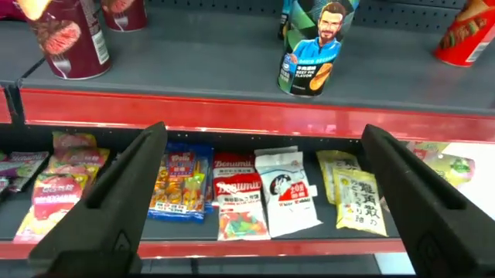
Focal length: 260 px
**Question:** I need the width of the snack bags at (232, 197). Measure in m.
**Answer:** 0.104 m or so.

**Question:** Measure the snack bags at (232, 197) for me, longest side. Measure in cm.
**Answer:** Somewhere around 16.1 cm.

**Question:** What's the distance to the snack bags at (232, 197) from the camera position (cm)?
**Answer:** Approximately 63.2 cm.

